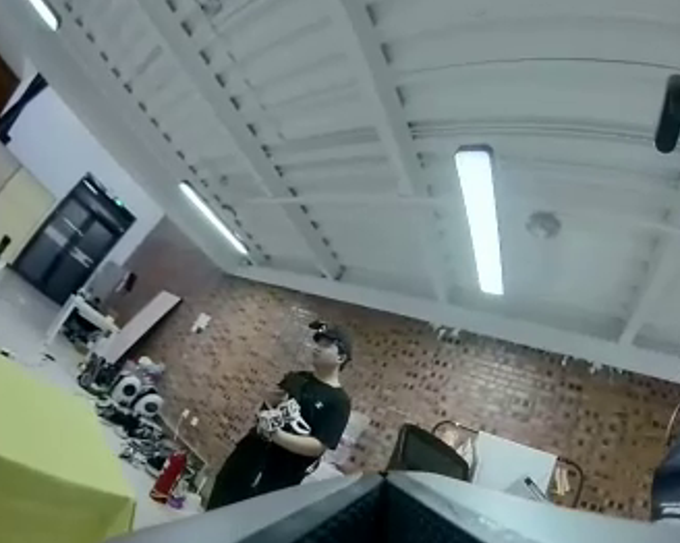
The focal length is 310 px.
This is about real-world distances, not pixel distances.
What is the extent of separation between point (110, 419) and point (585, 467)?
434.5 cm

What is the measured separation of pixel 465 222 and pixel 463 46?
4.246ft

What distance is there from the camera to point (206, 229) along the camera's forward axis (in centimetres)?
469.4

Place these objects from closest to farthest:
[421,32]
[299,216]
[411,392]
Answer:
1. [421,32]
2. [411,392]
3. [299,216]

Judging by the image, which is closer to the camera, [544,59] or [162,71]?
[544,59]

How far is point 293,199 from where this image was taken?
120.15 inches

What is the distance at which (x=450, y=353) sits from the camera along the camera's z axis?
267.5 centimetres

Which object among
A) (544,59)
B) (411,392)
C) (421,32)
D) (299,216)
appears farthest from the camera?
(299,216)

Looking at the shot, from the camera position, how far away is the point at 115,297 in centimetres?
712.0

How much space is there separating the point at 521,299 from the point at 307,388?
2219 millimetres

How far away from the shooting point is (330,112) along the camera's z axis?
88.69 inches

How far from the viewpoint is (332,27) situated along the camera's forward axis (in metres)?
1.707

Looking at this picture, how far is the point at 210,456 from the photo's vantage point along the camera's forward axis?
3044 millimetres

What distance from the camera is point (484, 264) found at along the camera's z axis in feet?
6.533

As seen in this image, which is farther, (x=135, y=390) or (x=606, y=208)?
(x=135, y=390)

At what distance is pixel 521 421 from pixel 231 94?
359.0cm

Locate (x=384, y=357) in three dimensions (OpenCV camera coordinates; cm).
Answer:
(42.7, 83.4, 295.4)

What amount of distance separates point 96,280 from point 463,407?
926.4 centimetres

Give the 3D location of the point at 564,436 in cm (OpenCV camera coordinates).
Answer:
(166.8, 119.5, 178.8)

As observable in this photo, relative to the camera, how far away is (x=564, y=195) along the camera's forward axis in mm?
1711

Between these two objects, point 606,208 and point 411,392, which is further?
point 411,392

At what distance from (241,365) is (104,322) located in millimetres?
2447

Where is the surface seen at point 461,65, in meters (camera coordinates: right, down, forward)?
(0.617, -1.138, 1.514)
